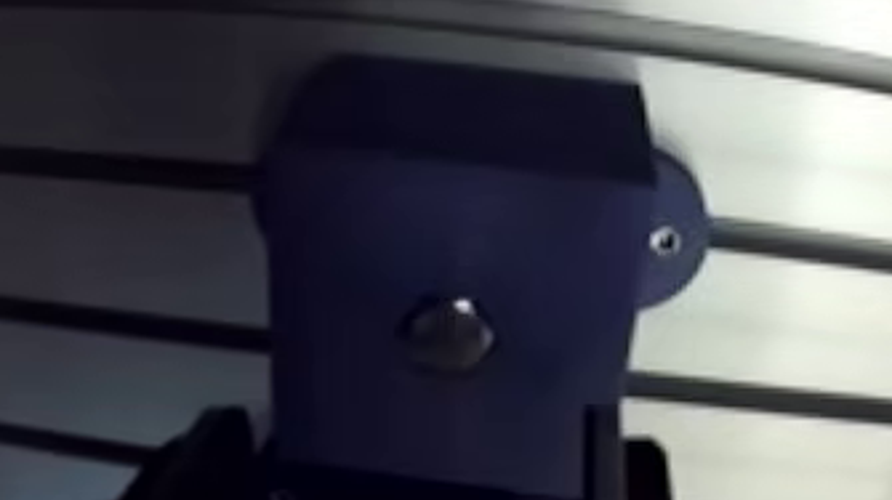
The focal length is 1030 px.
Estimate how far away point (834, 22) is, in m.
0.239
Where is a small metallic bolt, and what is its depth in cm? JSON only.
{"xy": [448, 333], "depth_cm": 20.2}
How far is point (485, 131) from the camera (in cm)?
20.2
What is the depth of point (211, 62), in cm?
24.3
